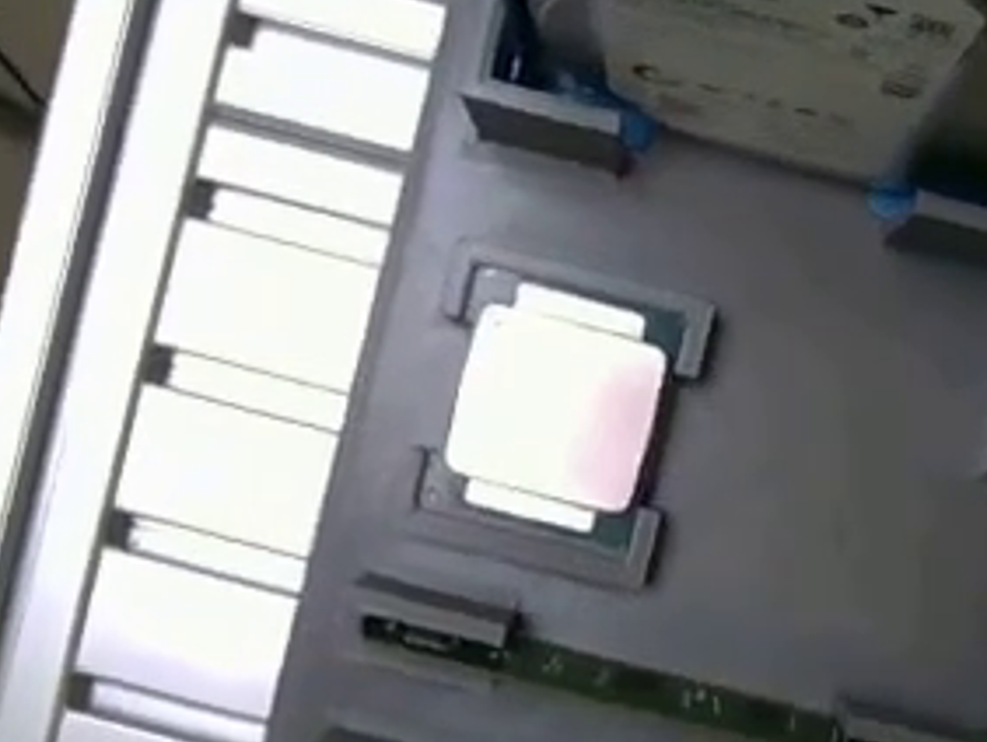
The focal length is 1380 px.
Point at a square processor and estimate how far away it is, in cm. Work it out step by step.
Pixel: (561, 393)
Endpoints: (463, 385), (653, 434)
Span in the image = √((653 - 463)² + (434 - 385)²) = 196 px
Physical span ≈ 4.2 cm
Depth = focal length · physical span / span in the image = 1380 · 4.2 / 196 = 29.6 cm
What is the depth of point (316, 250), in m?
0.32
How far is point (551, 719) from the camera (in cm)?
31.5
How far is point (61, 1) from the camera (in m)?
1.15
